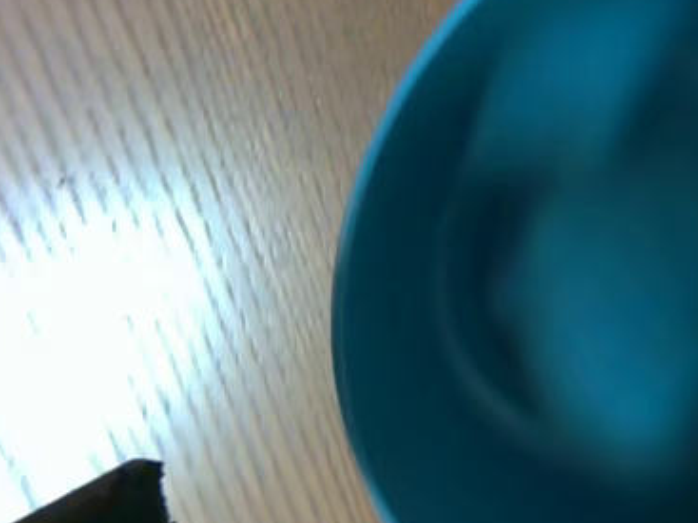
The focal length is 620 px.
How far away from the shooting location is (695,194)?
0.530ft

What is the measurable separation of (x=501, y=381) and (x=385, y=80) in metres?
0.089

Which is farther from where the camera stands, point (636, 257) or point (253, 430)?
point (253, 430)

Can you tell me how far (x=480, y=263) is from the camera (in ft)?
0.545

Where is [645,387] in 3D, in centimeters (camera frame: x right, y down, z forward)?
(8.9, 3.8, 17.3)

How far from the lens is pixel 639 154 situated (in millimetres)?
159

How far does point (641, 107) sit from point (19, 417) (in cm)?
19.2

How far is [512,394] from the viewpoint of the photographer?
17.3 centimetres

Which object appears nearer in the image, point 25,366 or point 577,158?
point 577,158

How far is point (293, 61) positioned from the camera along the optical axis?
0.542 ft

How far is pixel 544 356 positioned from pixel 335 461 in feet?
0.231

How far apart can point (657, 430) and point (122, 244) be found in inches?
6.38

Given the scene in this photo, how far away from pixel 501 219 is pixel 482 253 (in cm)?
1.1

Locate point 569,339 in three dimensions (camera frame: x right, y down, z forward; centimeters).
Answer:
(6.4, 2.3, 17.2)

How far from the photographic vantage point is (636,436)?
17.4cm

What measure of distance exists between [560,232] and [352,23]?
0.078 metres

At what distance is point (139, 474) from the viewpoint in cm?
9.4

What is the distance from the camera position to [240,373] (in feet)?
0.602

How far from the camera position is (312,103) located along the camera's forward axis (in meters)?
0.167

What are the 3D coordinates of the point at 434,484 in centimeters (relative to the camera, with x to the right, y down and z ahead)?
(2.0, 5.2, 14.1)

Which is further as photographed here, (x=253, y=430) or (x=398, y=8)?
(x=253, y=430)
